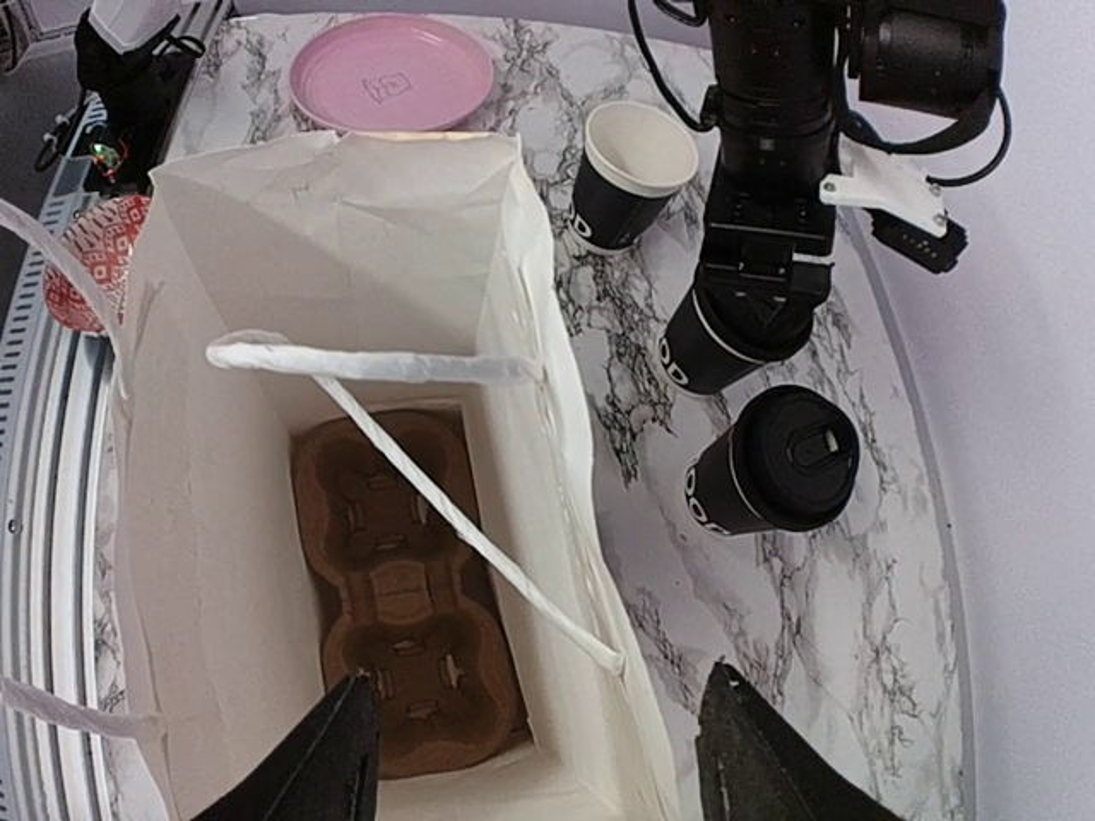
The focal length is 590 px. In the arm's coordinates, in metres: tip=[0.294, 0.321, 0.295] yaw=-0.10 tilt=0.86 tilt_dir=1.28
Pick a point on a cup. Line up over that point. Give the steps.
Cup: at (640, 154)
Where the gripper would land: (443, 654)
Offset right in the image ≈ 0.121 m
Offset up in the image ≈ 0.339 m
Image right, in the arm's axes = (cos(yaw), sin(yaw)) = (cos(-0.10), sin(-0.10)) = (0.995, -0.100)
Image up, in the arm's axes = (-sin(yaw), cos(yaw)) = (0.100, 0.995)
Move = offset right × image right + offset up × image up = 0.121 × (0.995, -0.100) + 0.339 × (0.100, 0.995) = (0.154, 0.325) m
Goal = tip + move = (0.294, 0.321) + (0.154, 0.325) = (0.448, 0.646) m
Length of the move = √(0.154² + 0.325²) = 0.360 m
Lined up before moving (within 0.02 m)? 0.360 ≥ 0.02, so no
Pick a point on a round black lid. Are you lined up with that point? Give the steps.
Round black lid: at (796, 443)
Where the gripper would land: (443, 654)
Offset right in the image ≈ 0.190 m
Offset up in the image ≈ 0.113 m
Image right, in the arm's axes = (cos(yaw), sin(yaw)) = (cos(-0.10), sin(-0.10)) = (0.995, -0.100)
Image up, in the arm's axes = (-sin(yaw), cos(yaw)) = (0.100, 0.995)
Move = offset right × image right + offset up × image up = 0.190 × (0.995, -0.100) + 0.113 × (0.100, 0.995) = (0.200, 0.093) m
Goal = tip + move = (0.294, 0.321) + (0.200, 0.093) = (0.494, 0.414) m
Length of the move = √(0.200² + 0.093²) = 0.221 m
Lined up (within 0.02 m)? 0.221 ≥ 0.02, so no
